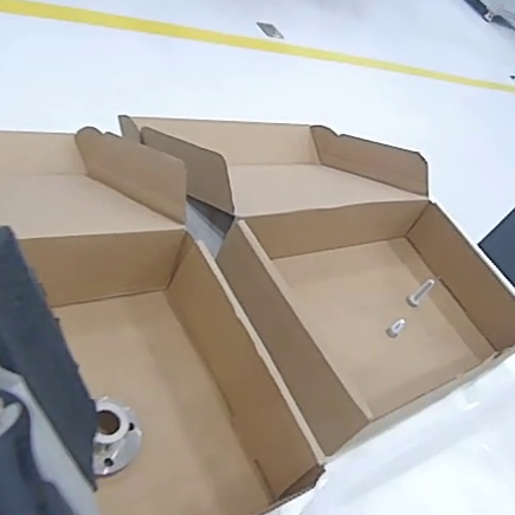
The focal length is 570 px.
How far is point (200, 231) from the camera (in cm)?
55.4
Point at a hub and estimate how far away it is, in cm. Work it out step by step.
Location: (114, 433)
Endpoints: (116, 473), (119, 401)
Span in pixels = √((119 - 116)² + (473 - 401)²) = 72 px
Physical span ≈ 4.6 cm
Depth = focal length × physical span / span in pixels = 570 × 4.6 / 72 = 36.4 cm
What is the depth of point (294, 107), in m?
2.47
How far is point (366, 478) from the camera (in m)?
0.47
